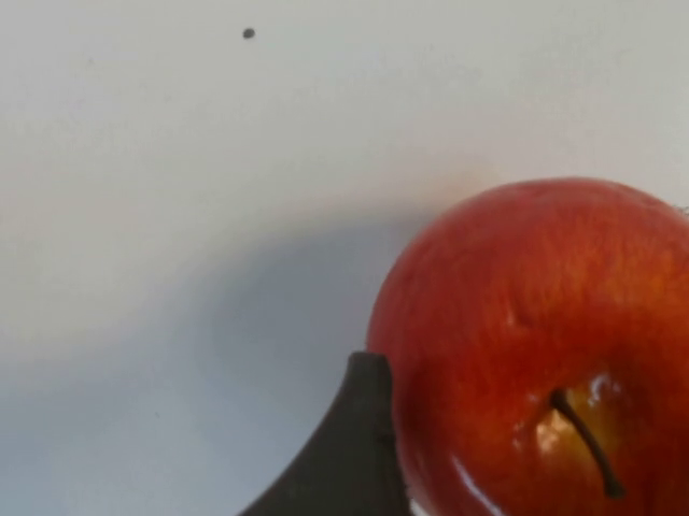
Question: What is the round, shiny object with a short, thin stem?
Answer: It is an apple.

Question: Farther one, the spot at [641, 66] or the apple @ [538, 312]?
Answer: The spot at [641, 66].

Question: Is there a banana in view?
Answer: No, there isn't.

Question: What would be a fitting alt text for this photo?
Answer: A red apple rests on a pale surface beside a dark gripper tip.

